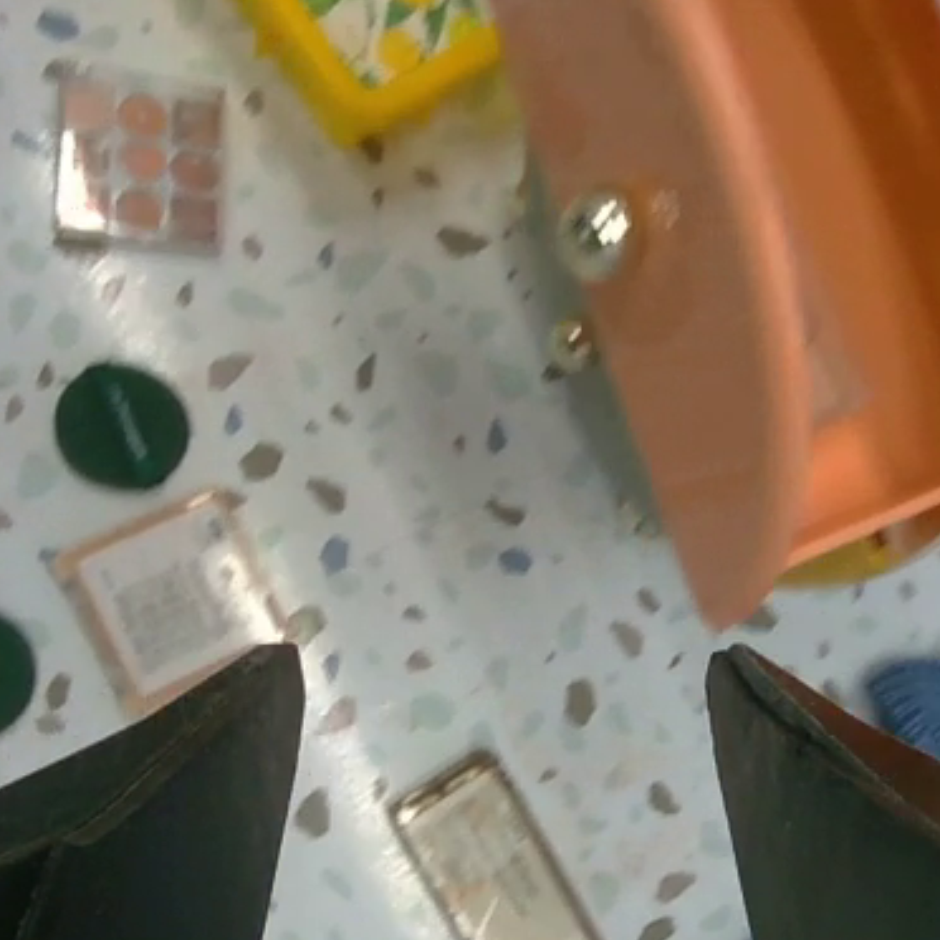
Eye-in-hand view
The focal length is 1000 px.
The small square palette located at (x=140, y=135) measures 2.5 inches across.
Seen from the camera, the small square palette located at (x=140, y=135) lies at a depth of 16.1 inches.
